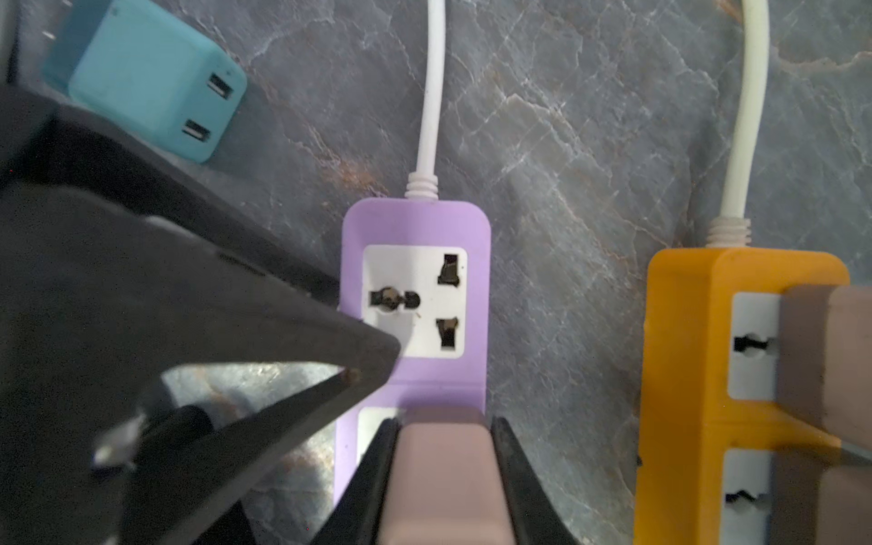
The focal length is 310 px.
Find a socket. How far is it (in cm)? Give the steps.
Position in the image: (755, 314)
Endpoints: (751, 399), (756, 293)
Span in the image = √((756 − 751)² + (399 − 293)²) = 106 px
Actual span ≈ 3.4 cm
Distance = focal length × actual span ÷ span in the image = 310 × 3.4 ÷ 106 = 9.9 cm
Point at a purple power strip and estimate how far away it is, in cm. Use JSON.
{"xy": [401, 222], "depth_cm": 10.1}
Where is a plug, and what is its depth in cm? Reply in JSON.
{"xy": [131, 63], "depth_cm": 10.3}
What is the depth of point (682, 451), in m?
0.11
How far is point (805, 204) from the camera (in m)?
0.14
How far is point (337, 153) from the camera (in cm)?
13.1
